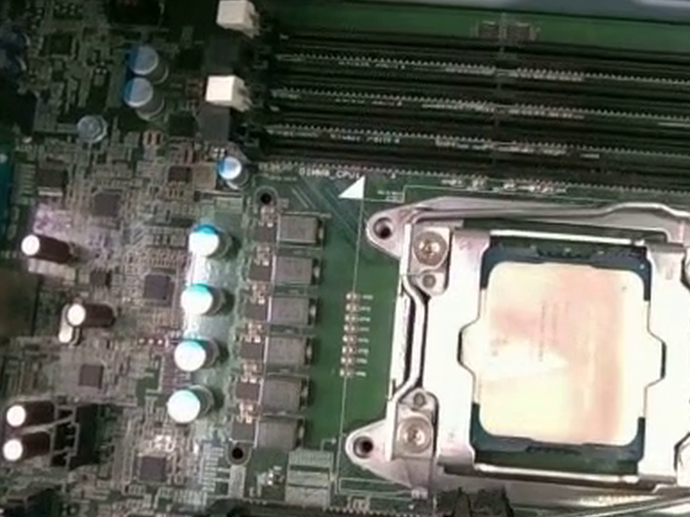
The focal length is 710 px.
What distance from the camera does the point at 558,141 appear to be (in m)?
0.181

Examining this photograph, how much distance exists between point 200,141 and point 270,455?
85 millimetres

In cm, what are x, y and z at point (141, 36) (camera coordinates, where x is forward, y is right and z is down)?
(20.1, -5.6, -6.2)

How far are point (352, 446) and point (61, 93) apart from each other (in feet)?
0.407

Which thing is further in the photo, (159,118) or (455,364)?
(159,118)

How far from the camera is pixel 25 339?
19.5 cm

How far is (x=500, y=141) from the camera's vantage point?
0.184m

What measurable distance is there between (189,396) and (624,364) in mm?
107

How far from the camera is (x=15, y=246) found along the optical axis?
0.198 meters

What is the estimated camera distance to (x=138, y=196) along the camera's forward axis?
196mm

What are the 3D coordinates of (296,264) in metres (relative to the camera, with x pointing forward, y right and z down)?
(0.181, -0.012, 0.001)

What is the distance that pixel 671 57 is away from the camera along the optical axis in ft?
0.581

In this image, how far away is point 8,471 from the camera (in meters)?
0.191

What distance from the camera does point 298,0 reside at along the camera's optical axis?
0.640 ft

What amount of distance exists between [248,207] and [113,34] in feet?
0.208

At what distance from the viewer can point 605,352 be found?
167 millimetres

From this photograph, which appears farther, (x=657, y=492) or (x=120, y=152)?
(x=120, y=152)

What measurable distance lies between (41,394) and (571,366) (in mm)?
136

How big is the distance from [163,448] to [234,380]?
25mm

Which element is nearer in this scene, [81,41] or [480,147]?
[480,147]

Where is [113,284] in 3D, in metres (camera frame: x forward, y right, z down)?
(0.194, -0.060, 0.007)
